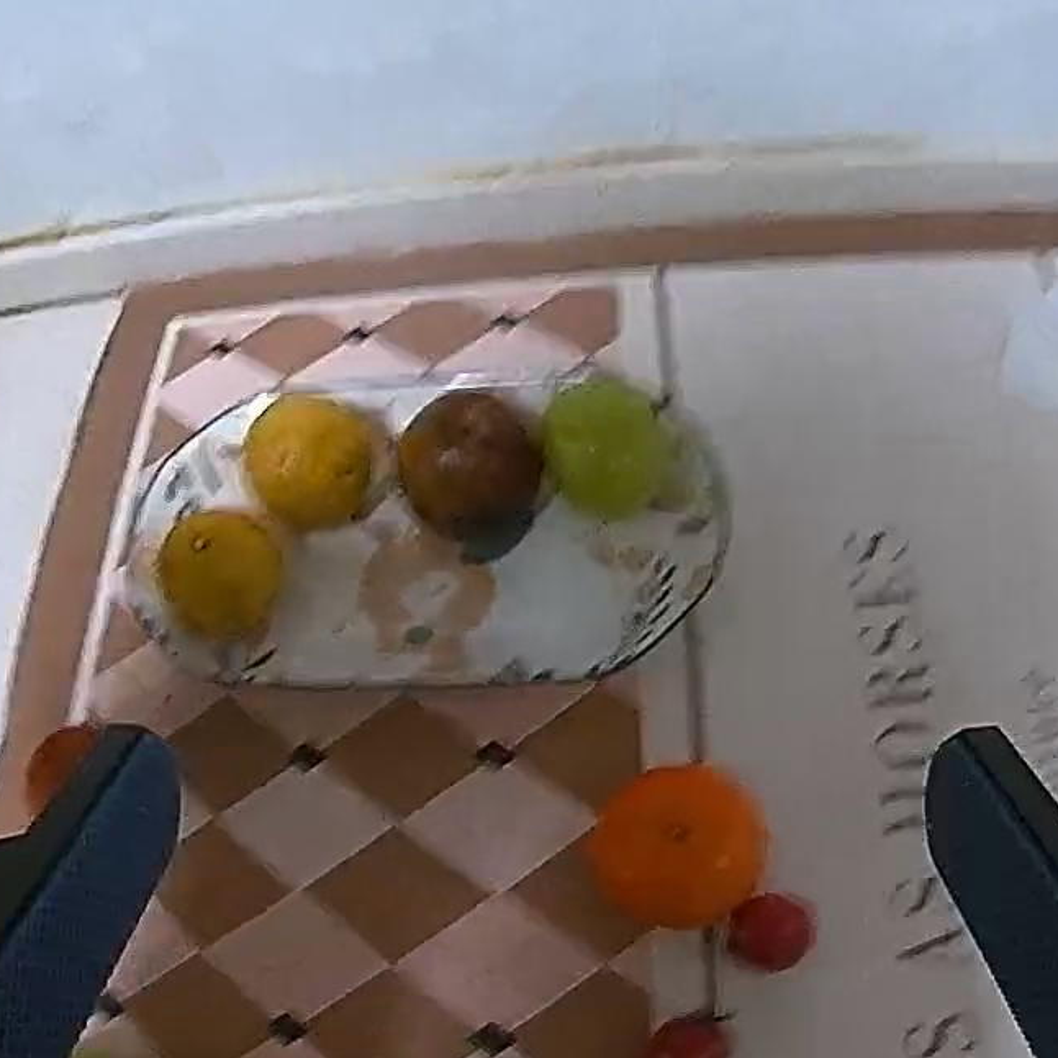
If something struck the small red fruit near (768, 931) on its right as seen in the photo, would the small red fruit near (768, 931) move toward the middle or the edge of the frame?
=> the middle
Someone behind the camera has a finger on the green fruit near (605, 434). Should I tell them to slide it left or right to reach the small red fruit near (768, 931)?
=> right
